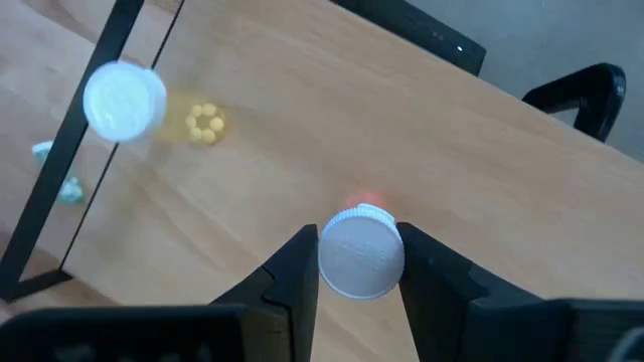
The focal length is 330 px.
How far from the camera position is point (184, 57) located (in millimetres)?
167

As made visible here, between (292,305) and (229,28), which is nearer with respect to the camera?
(292,305)

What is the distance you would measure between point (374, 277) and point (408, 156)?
0.265 feet

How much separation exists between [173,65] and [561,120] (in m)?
0.317

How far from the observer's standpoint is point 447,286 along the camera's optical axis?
0.218ft

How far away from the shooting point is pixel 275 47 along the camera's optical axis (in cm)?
16.2

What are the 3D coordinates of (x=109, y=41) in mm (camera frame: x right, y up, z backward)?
(-93, 59, -136)

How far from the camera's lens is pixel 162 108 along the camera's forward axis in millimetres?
111

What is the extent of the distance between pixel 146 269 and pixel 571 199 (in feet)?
0.716

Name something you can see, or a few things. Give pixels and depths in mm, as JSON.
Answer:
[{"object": "white-capped bottle", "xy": [361, 251], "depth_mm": 93}, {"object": "yellow bottle", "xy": [124, 101], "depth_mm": 107}]

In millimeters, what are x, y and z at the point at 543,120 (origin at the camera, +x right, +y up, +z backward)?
(101, 29, -152)

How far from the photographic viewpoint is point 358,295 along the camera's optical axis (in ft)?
0.311

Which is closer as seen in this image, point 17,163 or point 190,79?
point 190,79

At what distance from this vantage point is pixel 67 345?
0.118 feet

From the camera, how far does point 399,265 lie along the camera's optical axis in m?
0.092

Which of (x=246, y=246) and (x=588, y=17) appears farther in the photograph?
(x=588, y=17)

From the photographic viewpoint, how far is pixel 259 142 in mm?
167

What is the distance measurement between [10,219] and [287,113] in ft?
1.249
